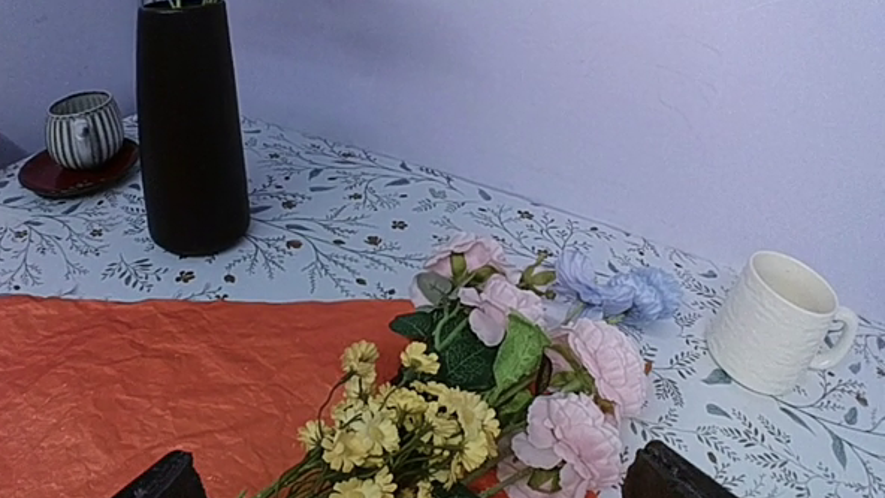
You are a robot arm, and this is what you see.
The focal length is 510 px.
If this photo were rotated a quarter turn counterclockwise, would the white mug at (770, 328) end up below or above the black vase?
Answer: Above
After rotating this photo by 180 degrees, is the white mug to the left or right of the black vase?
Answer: Left
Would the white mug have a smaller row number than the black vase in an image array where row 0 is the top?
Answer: No
